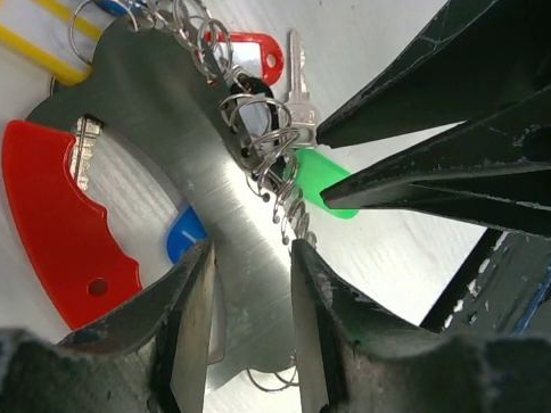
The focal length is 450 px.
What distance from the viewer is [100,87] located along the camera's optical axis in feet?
0.473

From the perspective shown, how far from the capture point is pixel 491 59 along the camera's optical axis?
125mm

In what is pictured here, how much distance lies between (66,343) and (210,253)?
0.204 feet

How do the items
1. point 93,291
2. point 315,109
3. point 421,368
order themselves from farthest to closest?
1. point 315,109
2. point 93,291
3. point 421,368

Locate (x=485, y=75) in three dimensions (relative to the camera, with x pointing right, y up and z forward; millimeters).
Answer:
(62, 39, 132)

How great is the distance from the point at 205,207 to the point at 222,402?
8.0 cm

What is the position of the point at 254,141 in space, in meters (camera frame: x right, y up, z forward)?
(-0.008, 0.025, 0.171)

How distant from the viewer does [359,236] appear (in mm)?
221

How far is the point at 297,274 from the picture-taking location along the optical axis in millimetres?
119

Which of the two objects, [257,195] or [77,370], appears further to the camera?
[257,195]

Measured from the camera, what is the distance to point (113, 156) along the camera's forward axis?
0.152m

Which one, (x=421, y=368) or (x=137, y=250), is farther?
(x=137, y=250)

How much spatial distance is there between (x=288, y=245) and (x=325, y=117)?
0.211 ft

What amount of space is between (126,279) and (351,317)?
0.096m

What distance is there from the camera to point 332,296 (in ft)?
0.310

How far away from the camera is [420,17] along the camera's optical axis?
24.2 cm

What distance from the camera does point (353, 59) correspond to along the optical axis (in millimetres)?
215

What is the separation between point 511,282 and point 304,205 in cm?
18.6

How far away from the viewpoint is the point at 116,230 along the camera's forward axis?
154 millimetres

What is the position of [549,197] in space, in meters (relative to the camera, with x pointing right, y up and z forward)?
(0.078, 0.003, 0.129)

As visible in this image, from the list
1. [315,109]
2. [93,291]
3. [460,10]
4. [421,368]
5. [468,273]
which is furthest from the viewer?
[468,273]

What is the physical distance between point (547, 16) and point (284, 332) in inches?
5.59
